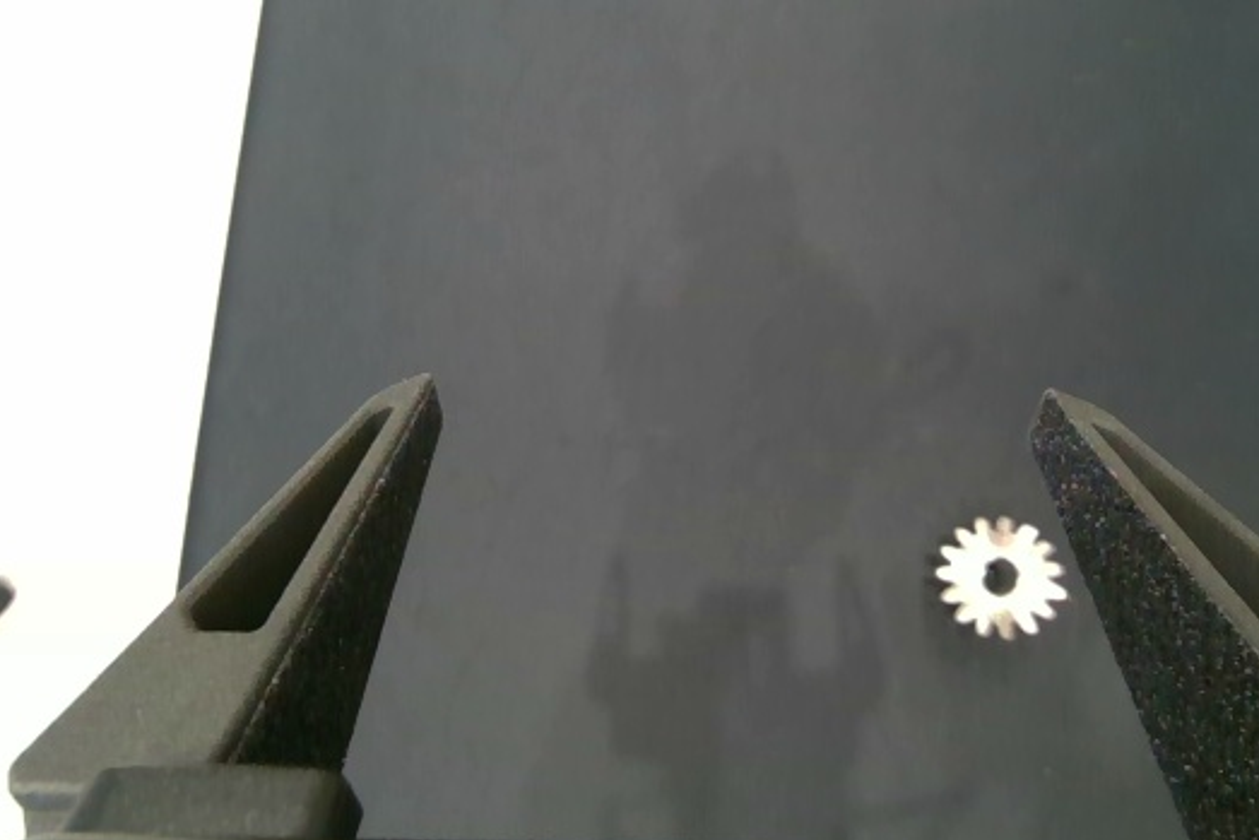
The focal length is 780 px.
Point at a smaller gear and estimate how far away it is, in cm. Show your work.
Position in the image: (1000, 569)
Endpoints: (958, 620), (1039, 539)
Span in pixels = sqrt((1039 - 958)^2 + (620 - 539)^2) = 115 px
Physical span: about 5.4 cm
Distance from the camera = focal length * physical span / span in pixels = 780 * 5.4 / 115 = 36.6 cm
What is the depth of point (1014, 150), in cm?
39.9
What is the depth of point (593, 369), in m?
0.397
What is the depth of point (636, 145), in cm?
41.7
